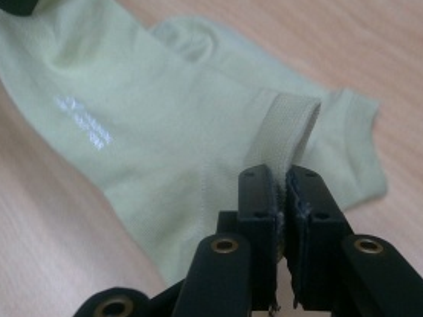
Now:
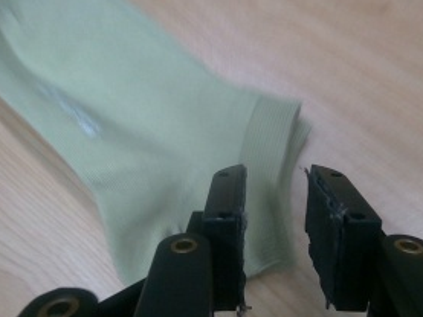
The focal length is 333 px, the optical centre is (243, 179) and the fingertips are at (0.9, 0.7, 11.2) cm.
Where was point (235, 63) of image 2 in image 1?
[341, 69]
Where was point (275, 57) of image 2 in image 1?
[368, 67]
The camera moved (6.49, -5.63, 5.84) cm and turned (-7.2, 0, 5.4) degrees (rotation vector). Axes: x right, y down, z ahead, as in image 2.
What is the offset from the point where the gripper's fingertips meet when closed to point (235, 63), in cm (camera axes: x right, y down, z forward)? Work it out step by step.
In image 1: (341, 69)
Lens distortion: small
Without the rotation = (341, 69) rotated by (7.2, 0, -5.4) degrees = (333, 11)
Disparity in x = 333 − 235 = 98 px
Pixels from centre = 333 − 243 = 90 px
Depth = (focal length × move right − pixels from centre × move ahead) / disparity = (333 × 6.49 − 90 × 5.84) / 98 = (2161.17 − 525.6) / 98 = 1635.57 / 98 = 16.7 cm
Right of the camera = (x − centre x) × depth / focal length = (235 − 243) × 16.7 / 333 = -0.4 cm
Down from the camera = (y − centre y) × depth / focal length = (63 − 179) × 16.7 / 333 = -5.8 cm
From the fingertips = (right, down, depth) − fingertips = (-0.4, -5.8, 16.7) − (0.9, 0.7, 11.2) = (-1.3, -6.5, 5.5) cm
Would closing now pinch that exact spot? no
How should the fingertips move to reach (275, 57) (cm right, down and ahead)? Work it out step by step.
In image 1: (368, 67)
Lens distortion: small
Without the rotation = (368, 67) rotated by (7.2, 0, -5.4) degrees = (361, 6)
Disparity in x = 361 − 275 = 86 px
Pixels from centre = 361 − 243 = 118 px
Depth = (focal length × move right − pixels from centre × move ahead) / disparity = (333 × 6.49 − 118 × 5.84) / 86 = (2161.17 − 689.12) / 86 = 1472.05 / 86 = 17.1 cm
Right of the camera = (x − centre x) × depth / focal length = (275 − 243) × 17.1 / 333 = 1.6 cm
Down from the camera = (y − centre y) × depth / focal length = (57 − 179) × 17.1 / 333 = -6.3 cm
From the fingertips = (right, down, depth) − fingertips = (1.6, -6.3, 17.1) − (0.9, 0.7, 11.2) = (0.7, -7.0, 5.9) cm
Would closing now pinch that exact spot? no
